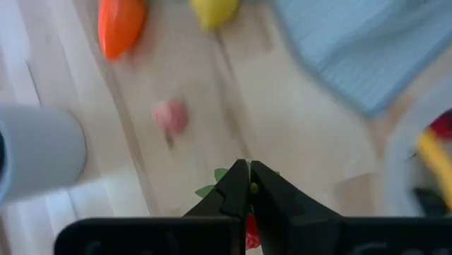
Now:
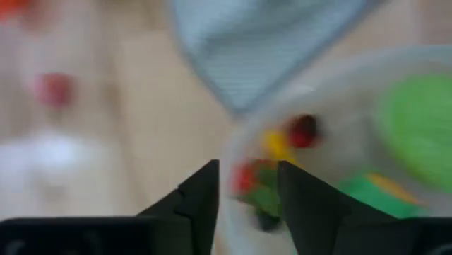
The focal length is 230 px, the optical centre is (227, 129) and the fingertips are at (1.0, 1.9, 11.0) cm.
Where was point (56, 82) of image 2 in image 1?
[174, 107]
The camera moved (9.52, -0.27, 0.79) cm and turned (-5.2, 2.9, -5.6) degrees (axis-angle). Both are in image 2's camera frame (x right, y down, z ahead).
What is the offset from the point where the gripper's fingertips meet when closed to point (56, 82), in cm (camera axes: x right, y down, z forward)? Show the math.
Same point in image 1: (174, 107)
Lens distortion: small
Corrected for the turn = (174, 107) rotated by (5.2, -2.9, 5.6) degrees = (164, 79)
Parallax in x = 164 - 56 = 108 px
Pixels from centre = 164 - 227 = -63 px
Depth = (focal length × move right - pixels from centre × move ahead) / parallax = (230 × 9.52 - (-63) × 0.79) / 108 = (2189.6 - (-49.77)) / 108 = 2239.37 / 108 = 20.7 cm
Right of the camera ≈ -15.7 cm
Down from the camera ≈ -4.3 cm
From the fingertips = (right, down, depth) - fingertips = (-15.7, -4.3, 20.7) - (1.0, 1.9, 11.0) = (-16.7, -6.2, 9.7) cm
Between the fingers? no
